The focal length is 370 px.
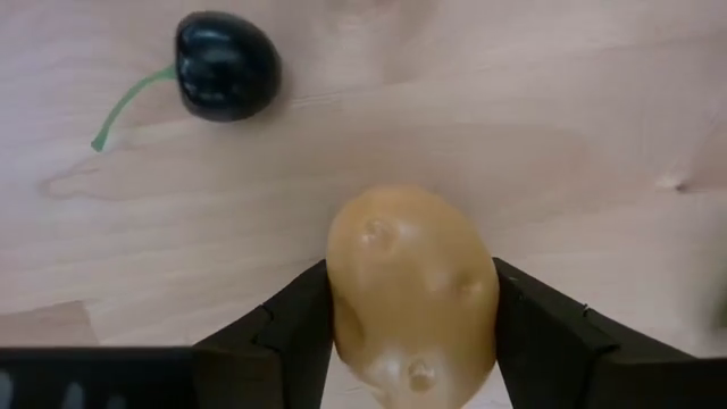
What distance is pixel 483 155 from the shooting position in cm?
10.0

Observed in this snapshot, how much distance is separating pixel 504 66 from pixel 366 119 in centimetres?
3.9

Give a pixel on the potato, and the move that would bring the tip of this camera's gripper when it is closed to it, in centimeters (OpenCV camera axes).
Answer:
[411,294], offset (-0.1, -0.2, -3.5)

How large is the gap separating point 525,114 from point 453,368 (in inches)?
2.66

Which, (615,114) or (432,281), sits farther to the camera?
(615,114)

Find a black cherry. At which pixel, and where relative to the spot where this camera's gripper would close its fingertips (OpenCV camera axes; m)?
(225, 66), offset (-0.040, -0.049, -0.031)

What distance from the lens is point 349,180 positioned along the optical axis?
99mm

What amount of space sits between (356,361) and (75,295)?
0.081 m

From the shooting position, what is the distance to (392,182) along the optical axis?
0.326 feet

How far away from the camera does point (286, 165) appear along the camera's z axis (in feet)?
0.320

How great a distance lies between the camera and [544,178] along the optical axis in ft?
0.337

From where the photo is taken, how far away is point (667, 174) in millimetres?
106

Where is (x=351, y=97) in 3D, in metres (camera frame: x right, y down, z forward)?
(-0.004, -0.029, 0.095)

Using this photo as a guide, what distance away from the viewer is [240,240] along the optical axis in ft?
0.329

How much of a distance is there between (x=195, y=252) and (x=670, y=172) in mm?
138

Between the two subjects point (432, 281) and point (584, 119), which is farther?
point (584, 119)

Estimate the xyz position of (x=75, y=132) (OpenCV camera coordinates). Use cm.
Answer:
(-7.4, -1.9, 9.2)

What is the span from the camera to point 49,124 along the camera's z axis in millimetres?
92

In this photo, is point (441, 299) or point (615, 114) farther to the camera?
point (615, 114)
